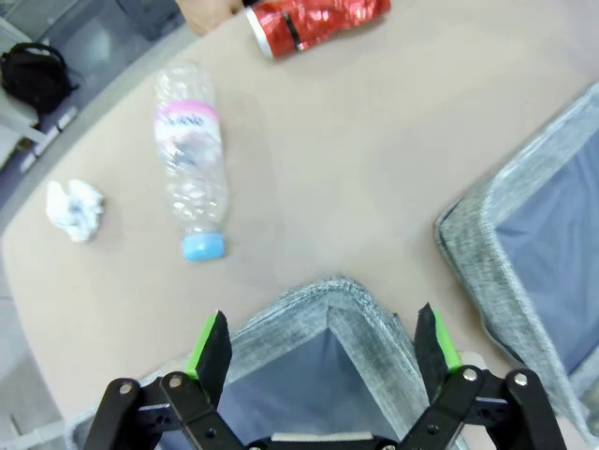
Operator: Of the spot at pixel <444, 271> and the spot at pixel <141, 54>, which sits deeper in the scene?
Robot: the spot at pixel <141, 54>
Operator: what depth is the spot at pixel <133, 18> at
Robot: 1287 mm
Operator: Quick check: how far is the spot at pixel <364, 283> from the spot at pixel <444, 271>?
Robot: 64 mm
